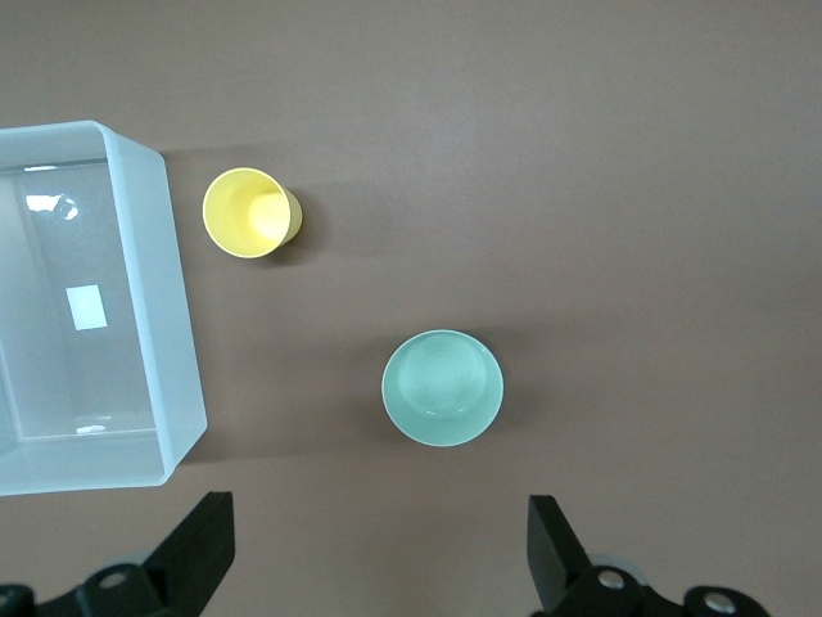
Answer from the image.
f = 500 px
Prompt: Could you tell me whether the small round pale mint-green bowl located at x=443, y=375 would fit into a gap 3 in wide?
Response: no

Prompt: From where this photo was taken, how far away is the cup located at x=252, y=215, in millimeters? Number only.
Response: 500

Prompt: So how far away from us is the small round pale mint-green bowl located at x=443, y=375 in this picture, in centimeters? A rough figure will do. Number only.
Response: 53

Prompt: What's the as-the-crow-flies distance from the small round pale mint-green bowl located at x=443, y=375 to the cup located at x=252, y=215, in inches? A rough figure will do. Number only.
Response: 10

